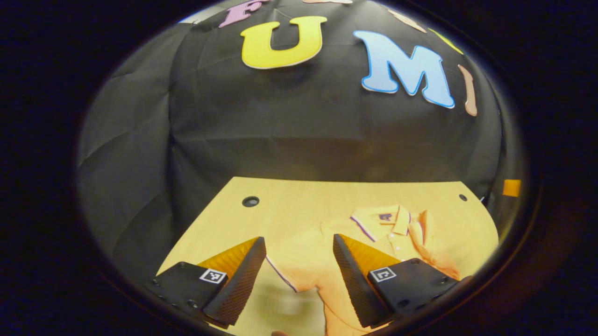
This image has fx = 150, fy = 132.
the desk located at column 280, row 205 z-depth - 441 millimeters
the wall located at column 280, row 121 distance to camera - 480 millimeters
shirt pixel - column 303, row 261
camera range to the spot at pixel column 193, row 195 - 700 millimeters
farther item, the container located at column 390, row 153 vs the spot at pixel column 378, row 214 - Can't see any container
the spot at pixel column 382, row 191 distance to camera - 485 millimeters
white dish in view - False
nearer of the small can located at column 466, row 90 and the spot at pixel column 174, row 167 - Not visible
